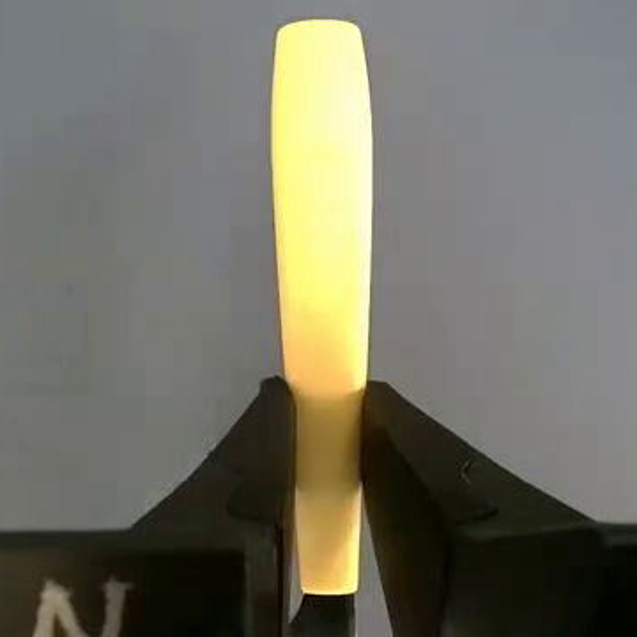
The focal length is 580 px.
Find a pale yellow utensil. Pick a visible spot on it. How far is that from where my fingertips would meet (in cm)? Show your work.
Where the fingertips would meet: at (339, 415), depth ≈ 10.9 cm
Pale yellow utensil: at (319, 96), depth ≈ 8.0 cm
Ahead = object depth - fingertip depth = 8.0 - 10.9 = -2.9 cm
Right of the fingertips ≈ -0.5 cm
Down from the fingertips ≈ -4.9 cm
Total distance = sqrt(ahead^2 + right^2 + down^2) = sqrt((-2.9)^2 + (-0.5)^2 + (-4.9)^2) = 5.7 cm
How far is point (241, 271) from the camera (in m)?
0.14
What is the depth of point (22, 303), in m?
0.14
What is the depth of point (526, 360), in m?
0.15
